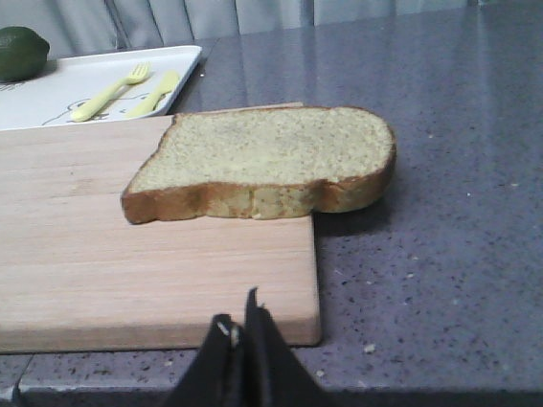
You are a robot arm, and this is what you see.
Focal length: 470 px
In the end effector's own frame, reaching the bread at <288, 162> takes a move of 26 mm to the right, 10 mm up and 151 mm forward.
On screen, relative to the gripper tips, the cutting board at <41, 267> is higher.
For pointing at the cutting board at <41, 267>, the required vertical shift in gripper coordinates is down.
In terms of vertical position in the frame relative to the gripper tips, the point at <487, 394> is further down.
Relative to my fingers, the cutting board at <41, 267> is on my left.
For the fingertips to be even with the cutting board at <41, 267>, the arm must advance 109 mm.
